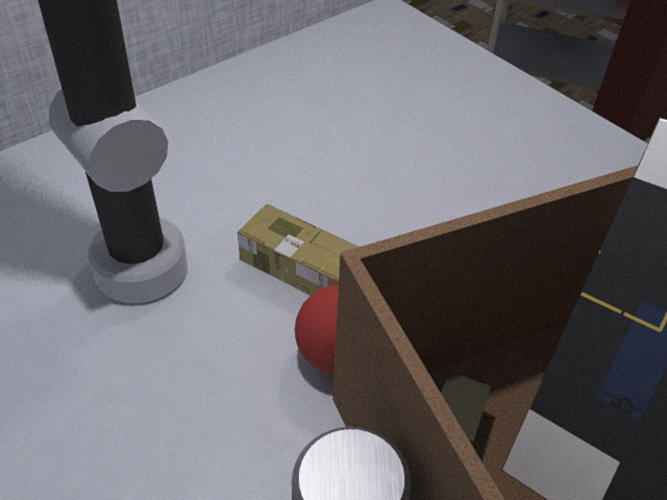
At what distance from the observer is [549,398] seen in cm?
42.5

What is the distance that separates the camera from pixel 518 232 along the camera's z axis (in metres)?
0.50

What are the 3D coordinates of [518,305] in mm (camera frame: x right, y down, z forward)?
(146, 44, 572)

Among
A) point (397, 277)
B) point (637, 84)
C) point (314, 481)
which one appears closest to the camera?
point (314, 481)

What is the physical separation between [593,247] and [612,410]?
0.18 metres

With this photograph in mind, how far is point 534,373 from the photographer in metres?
0.59

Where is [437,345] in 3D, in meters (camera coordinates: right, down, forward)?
(0.080, 0.074, 0.563)

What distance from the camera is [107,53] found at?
18.99 inches

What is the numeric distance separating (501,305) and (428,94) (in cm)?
37.5

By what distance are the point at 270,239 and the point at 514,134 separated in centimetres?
33.1

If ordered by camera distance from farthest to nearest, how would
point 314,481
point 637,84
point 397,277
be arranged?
point 637,84
point 397,277
point 314,481

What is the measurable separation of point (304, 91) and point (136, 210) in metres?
0.34

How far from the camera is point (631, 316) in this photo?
0.40 metres

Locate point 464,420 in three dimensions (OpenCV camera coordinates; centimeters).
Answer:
(9.4, 12.2, 52.2)

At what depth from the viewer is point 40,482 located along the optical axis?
0.53 meters

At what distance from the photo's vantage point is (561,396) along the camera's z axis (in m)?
0.42

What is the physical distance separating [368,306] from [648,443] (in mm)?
171

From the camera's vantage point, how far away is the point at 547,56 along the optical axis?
6.910 ft

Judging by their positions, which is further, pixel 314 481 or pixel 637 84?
pixel 637 84

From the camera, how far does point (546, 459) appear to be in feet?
1.39

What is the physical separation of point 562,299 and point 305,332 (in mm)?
214
